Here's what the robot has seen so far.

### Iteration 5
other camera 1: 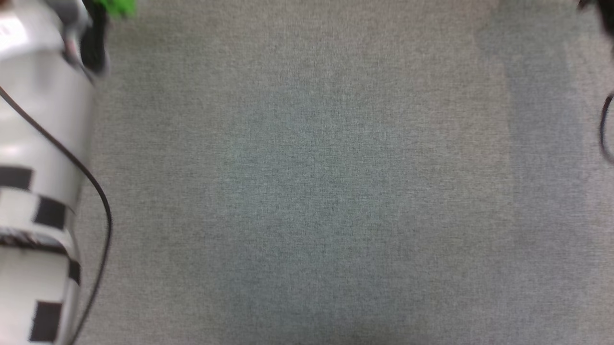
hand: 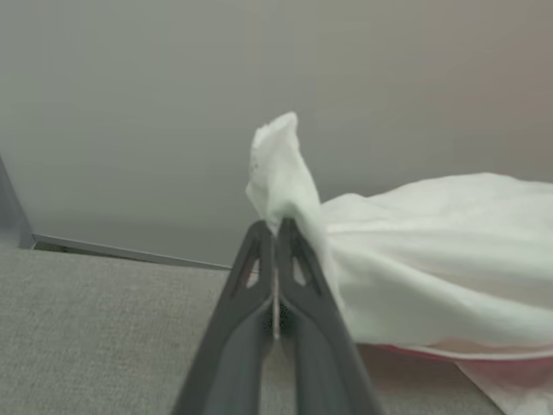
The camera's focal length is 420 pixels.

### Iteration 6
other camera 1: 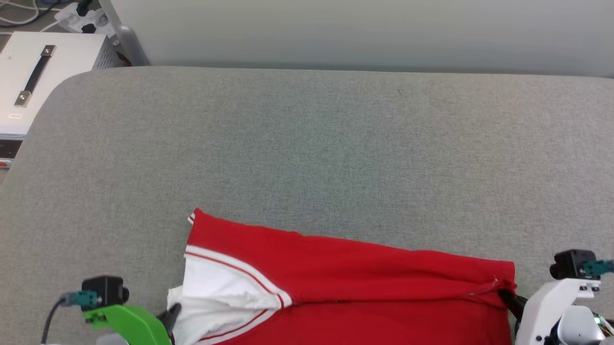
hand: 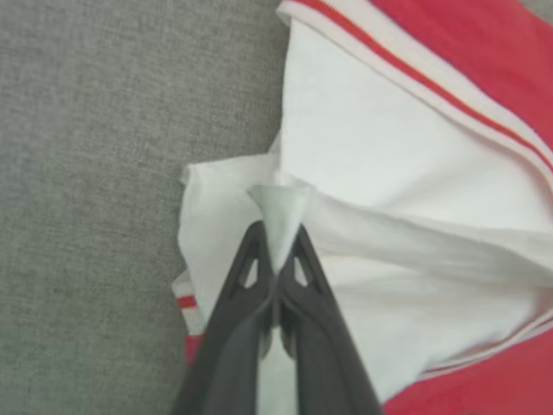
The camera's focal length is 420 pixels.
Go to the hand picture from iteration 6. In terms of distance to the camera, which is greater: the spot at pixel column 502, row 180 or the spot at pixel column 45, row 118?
The spot at pixel column 502, row 180.
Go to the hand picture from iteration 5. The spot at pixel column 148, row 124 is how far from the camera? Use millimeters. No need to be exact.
403 mm.
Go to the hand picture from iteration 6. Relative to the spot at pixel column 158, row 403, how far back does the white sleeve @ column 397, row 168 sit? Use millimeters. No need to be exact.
24 mm.
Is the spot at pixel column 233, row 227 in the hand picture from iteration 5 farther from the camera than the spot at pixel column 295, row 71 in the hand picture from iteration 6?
Yes.
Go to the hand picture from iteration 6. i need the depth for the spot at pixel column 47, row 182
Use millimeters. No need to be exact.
119 mm.
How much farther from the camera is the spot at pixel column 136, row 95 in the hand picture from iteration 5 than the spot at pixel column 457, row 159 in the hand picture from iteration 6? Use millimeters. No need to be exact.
216 mm.
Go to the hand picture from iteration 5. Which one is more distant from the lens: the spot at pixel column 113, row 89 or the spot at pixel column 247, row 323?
The spot at pixel column 113, row 89.
